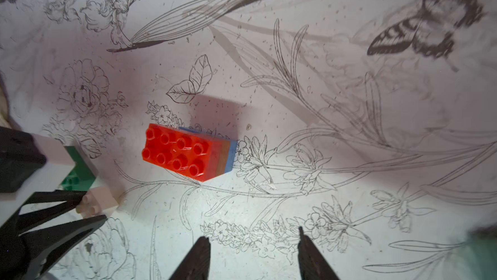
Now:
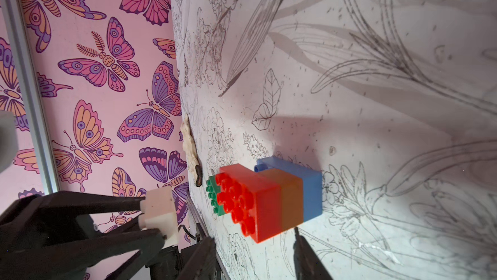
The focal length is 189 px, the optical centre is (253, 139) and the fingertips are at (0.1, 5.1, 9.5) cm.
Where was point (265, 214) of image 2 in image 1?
[210, 159]
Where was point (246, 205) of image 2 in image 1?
[203, 152]
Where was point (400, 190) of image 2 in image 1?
[283, 149]
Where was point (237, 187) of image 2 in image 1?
[186, 139]
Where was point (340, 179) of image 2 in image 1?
[250, 145]
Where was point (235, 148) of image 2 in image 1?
[127, 116]
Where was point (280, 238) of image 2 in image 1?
[181, 200]
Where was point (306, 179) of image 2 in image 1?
[231, 143]
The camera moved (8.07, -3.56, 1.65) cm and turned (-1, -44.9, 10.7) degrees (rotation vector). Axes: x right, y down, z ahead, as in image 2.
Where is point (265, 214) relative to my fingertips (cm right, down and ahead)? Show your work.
Same point in image 1: (210, 159)
Lens distortion: small
Corrected for the turn = (210, 159) rotated by (1, 44.9, -10.7) degrees = (376, 151)
Shift in x = 376 - 265 = 111 px
Pixels from centre = 376 - 253 = 123 px
Depth = (focal length * move right - pixels from centre * move ahead) / shift = (189 * 8.07 - 123 * 1.65) / 111 = (1525.23 - 202.95) / 111 = 1322.28 / 111 = 11.9 cm
Right of the camera ≈ 0.8 cm
Down from the camera ≈ 4.4 cm
From the fingertips = (right, down, depth) - fingertips = (0.8, 4.4, 11.9) - (0.1, 5.1, 9.5) = (0.7, -0.7, 2.4) cm
Between the fingers? no
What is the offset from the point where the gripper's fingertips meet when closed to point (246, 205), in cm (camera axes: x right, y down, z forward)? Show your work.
Same point in image 1: (203, 152)
Lens distortion: small
Corrected for the turn = (203, 152) rotated by (1, 44.9, -10.7) degrees = (365, 144)
Shift in x = 365 - 246 = 119 px
Pixels from centre = 365 - 253 = 112 px
Depth = (focal length * move right - pixels from centre * move ahead) / shift = (189 * 8.07 - 112 * 1.65) / 119 = (1525.23 - 184.8) / 119 = 1340.43 / 119 = 11.3 cm
Right of the camera ≈ -0.4 cm
Down from the camera ≈ 3.7 cm
From the fingertips = (right, down, depth) - fingertips = (-0.4, 3.7, 11.3) - (0.1, 5.1, 9.5) = (-0.5, -1.4, 1.8) cm
Between the fingers? no
